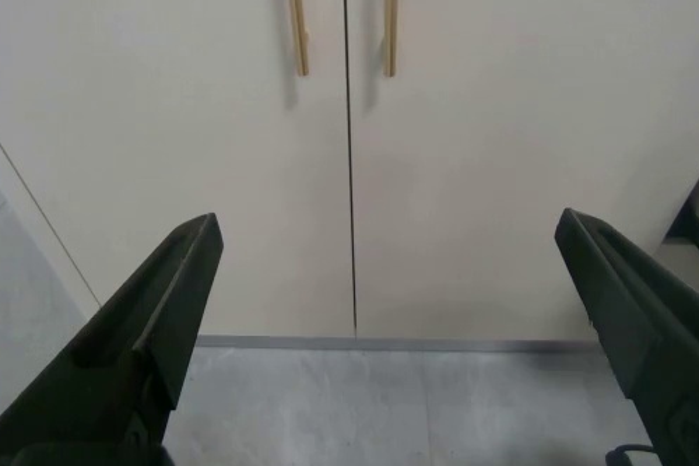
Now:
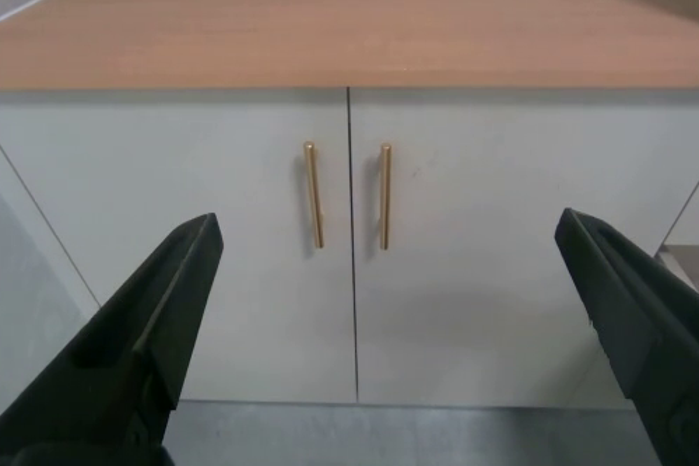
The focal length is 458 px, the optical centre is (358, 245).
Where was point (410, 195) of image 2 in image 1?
[423, 1]
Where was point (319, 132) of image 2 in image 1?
out of view
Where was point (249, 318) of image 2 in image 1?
[220, 212]
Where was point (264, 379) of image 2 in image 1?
[244, 306]
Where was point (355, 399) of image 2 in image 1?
[353, 333]
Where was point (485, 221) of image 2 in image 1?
[522, 46]
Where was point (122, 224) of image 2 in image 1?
[49, 62]
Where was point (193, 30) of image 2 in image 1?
out of view
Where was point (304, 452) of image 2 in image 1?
[290, 394]
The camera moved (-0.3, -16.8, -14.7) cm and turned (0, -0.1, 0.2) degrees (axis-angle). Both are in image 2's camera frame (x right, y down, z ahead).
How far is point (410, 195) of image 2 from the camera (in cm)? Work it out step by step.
In image 1: (423, 1)
Lens distortion: small
Corrected for the turn = (423, 1) rotated by (0, 0.1, -0.2) degrees = (423, 1)
Shift in y = 1 - 195 = -194 px
Pixels from centre = 1 - 245 = -244 px
Depth = (focal length * move down - pixels from centre * move ahead) / shift = (458 * (-16.8) - (-244) * (-14.7)) / (-194) = (-7694.4 - 3586.8) / (-194) = -11281.2 / (-194) = 58.2 cm
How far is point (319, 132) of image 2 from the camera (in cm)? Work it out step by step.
In image 1: out of view, so can't triangulate
Estimated depth ≈ 52.2 cm
